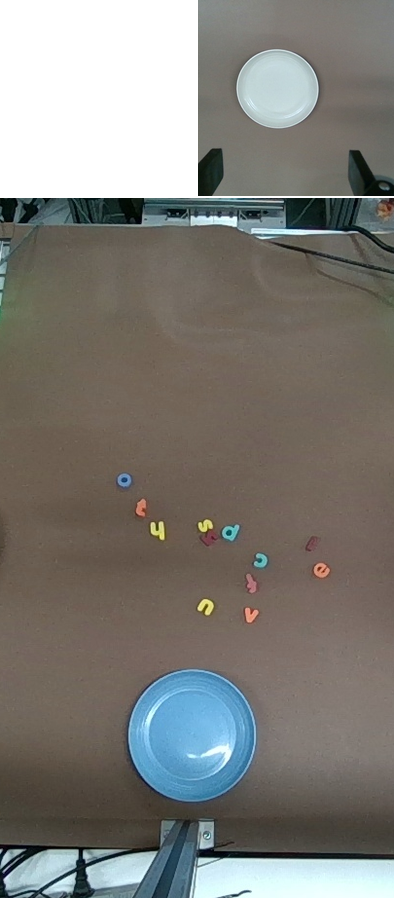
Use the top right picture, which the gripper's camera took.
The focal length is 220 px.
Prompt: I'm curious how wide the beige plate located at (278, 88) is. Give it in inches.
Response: 7.9 in

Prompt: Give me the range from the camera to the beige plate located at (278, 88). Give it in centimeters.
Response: 54.1 cm

